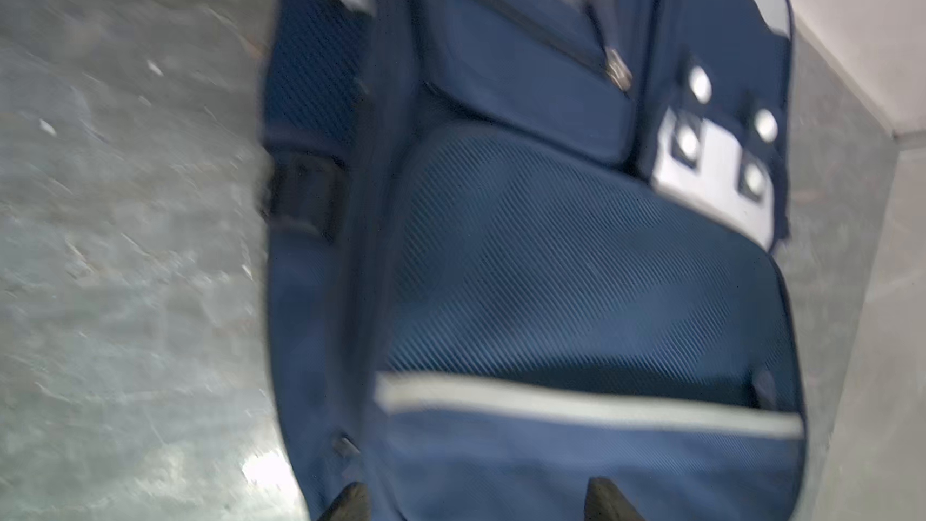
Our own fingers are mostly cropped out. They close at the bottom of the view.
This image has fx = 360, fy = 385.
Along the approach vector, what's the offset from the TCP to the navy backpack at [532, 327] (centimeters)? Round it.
About 6 centimeters along the axis.
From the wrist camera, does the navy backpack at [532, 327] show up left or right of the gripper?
Confirmed: right.
